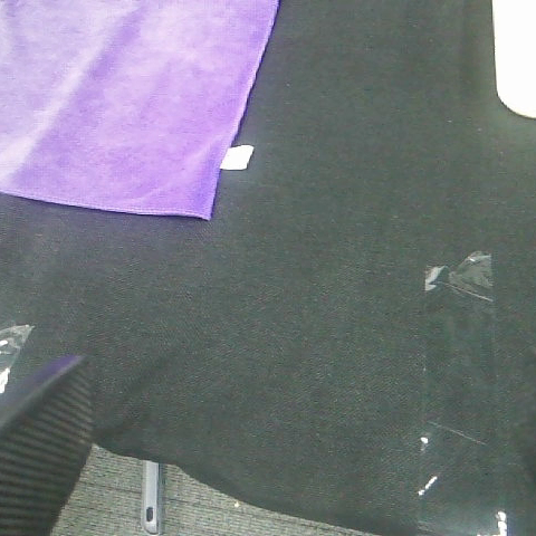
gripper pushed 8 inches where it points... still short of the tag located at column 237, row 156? yes
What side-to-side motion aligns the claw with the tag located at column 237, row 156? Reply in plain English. The side offset from the fingertips to the tag located at column 237, row 156 works out to 1.7 inches to the left.
